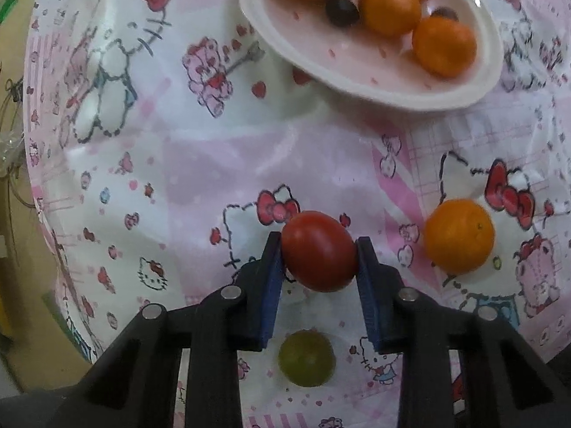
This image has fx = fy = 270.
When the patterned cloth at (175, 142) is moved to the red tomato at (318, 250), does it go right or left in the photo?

right

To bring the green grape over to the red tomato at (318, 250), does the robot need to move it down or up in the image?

up

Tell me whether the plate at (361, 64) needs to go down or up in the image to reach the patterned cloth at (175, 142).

down

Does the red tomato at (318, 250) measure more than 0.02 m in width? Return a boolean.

true

